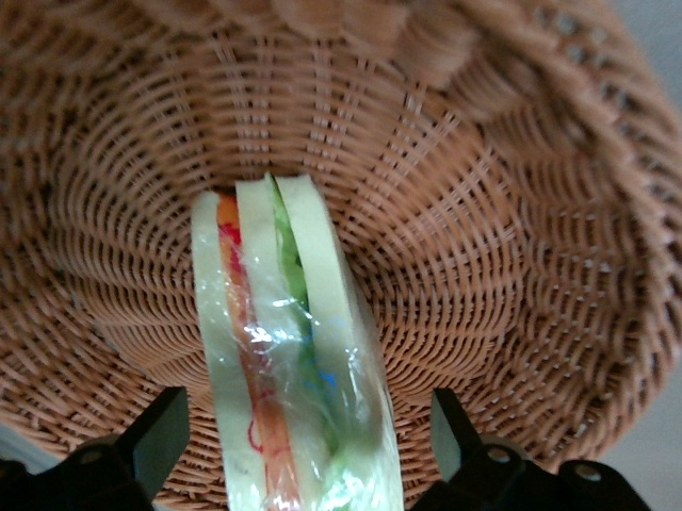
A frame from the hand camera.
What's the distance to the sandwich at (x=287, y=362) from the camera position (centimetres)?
Around 13 centimetres
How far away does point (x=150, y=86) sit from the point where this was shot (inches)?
Around 6 inches
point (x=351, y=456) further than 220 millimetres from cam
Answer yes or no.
No
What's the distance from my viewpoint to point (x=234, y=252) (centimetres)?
Around 14 centimetres
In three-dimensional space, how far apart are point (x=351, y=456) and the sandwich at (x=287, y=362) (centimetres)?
Around 3 centimetres
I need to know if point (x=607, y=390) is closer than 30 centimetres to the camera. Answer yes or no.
Yes
